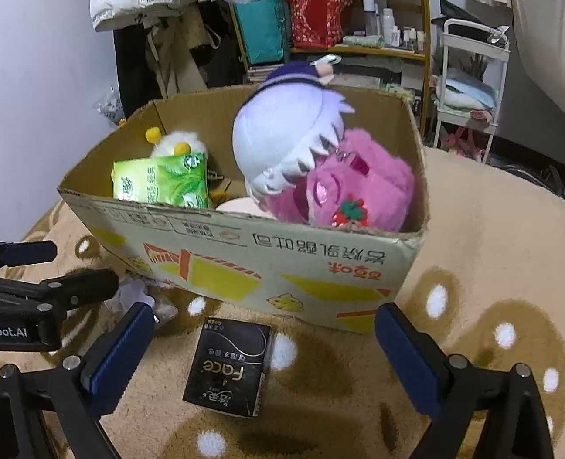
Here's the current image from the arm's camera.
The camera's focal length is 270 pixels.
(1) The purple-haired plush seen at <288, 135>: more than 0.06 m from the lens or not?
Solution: yep
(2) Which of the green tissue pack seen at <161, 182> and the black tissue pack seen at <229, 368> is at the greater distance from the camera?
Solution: the green tissue pack
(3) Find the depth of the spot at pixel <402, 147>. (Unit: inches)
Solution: 6.7 in
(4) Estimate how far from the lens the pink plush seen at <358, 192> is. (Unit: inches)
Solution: 4.0 in
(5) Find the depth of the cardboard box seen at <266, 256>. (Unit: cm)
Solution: 12.4 cm
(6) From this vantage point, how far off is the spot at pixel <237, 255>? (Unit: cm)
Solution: 13.1 cm
